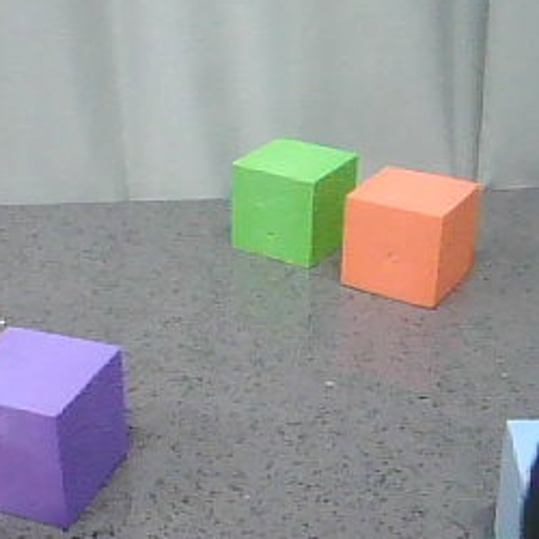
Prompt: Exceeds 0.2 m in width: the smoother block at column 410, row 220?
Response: no

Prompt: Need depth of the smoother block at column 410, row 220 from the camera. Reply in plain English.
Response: It's roughly 0.613 m from the lens.

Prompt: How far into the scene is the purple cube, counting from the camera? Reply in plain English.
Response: The purple cube sits about 0.442 m away.

